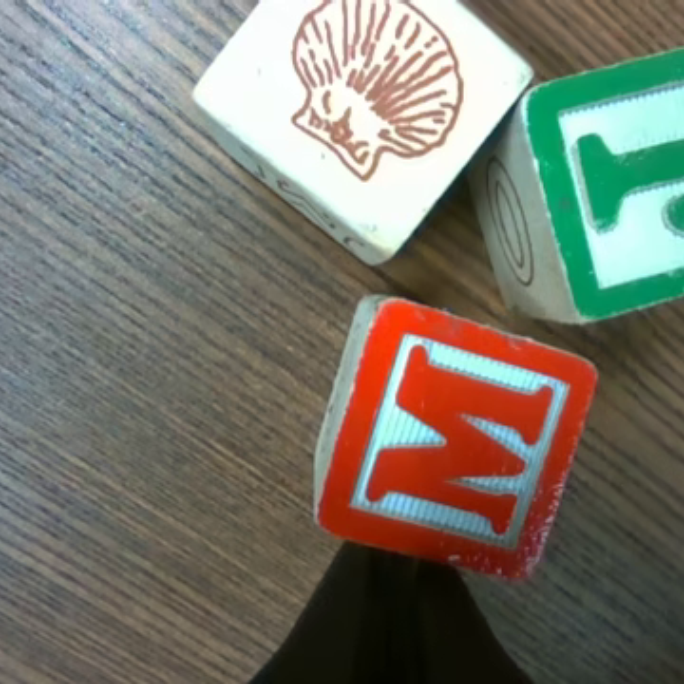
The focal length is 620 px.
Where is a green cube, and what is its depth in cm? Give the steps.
Position in the image: (620, 183)
Opposite edges: (594, 70), (652, 304)
Size in pixels = √((652 - 594)² + (304 - 70)²) = 241 px
Physical size ≈ 3.0 cm
Depth = focal length · physical size / size in pixels = 620 · 3.0 / 241 = 7.7 cm
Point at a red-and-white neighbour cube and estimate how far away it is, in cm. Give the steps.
Position in the image: (460, 399)
Opposite edges: (413, 555), (483, 328)
Size in pixels = √((483 - 413)² + (555 - 328)²) = 238 px
Physical size ≈ 3.0 cm
Depth = focal length · physical size / size in pixels = 620 · 3.0 / 238 = 7.8 cm
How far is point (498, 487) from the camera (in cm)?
7.8
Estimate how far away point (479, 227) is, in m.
0.105
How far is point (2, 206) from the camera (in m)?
0.097
